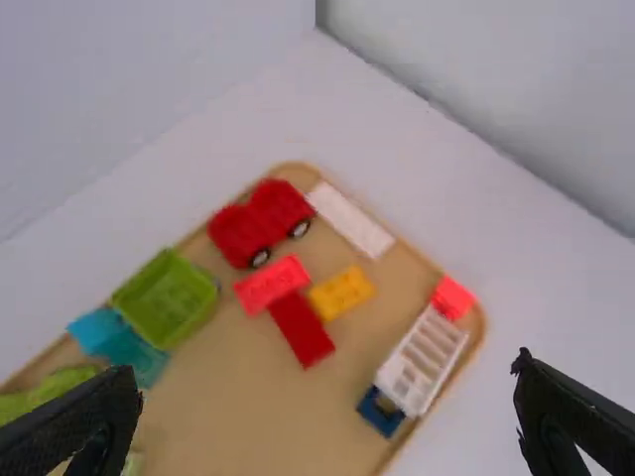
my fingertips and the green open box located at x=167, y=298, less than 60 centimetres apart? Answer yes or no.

yes

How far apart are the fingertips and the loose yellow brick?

25.1 centimetres

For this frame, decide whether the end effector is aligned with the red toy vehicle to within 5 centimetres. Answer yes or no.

no

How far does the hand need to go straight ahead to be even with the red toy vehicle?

27.0 centimetres

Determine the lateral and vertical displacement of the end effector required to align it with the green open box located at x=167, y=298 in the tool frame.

left 14.0 centimetres, down 12.2 centimetres

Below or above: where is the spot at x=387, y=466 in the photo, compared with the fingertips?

below

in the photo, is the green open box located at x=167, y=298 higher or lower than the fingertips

higher

